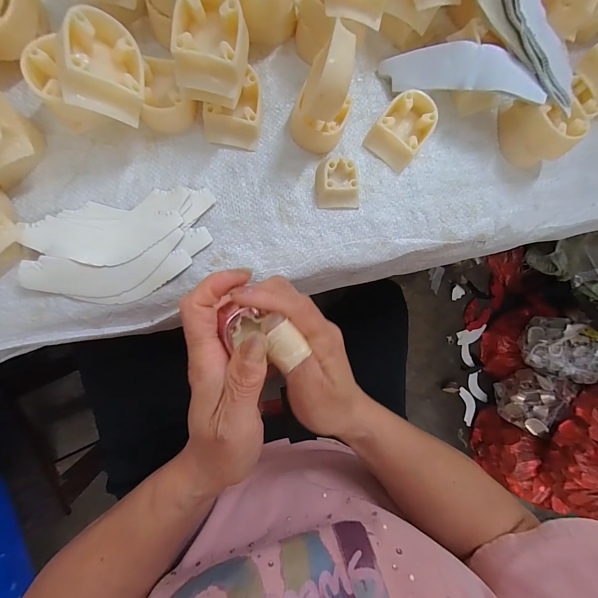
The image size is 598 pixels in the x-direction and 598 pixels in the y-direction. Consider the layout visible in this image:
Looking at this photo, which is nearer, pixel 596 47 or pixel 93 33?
pixel 93 33

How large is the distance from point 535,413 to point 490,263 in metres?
0.506

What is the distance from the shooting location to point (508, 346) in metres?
0.991

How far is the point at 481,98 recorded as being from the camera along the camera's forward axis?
28.6 cm

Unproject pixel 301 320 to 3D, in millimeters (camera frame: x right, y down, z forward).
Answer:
(1, 12, 170)

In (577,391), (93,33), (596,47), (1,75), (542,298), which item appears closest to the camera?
(93,33)

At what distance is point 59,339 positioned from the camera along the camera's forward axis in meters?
0.237

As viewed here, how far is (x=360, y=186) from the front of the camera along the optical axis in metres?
0.273

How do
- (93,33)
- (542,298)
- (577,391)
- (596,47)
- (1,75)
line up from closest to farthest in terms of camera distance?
(93,33) → (1,75) → (596,47) → (577,391) → (542,298)

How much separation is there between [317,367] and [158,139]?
0.748ft

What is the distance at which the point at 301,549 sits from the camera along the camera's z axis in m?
0.188

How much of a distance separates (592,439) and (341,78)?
1.089 m

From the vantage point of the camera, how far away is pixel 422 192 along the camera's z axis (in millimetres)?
280

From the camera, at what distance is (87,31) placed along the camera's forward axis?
0.624 ft

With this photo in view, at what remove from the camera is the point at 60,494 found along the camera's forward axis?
0.470m

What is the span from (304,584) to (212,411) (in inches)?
4.79

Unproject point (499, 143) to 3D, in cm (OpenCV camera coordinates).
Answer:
(20.1, -15.5, 29.5)

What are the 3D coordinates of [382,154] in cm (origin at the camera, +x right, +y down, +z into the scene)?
(7.7, -13.4, 27.3)

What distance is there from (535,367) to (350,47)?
1.096 metres

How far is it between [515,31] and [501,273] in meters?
0.979

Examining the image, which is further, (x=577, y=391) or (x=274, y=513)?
(x=577, y=391)

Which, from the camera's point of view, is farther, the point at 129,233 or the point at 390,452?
the point at 129,233

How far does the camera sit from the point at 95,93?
0.198 metres
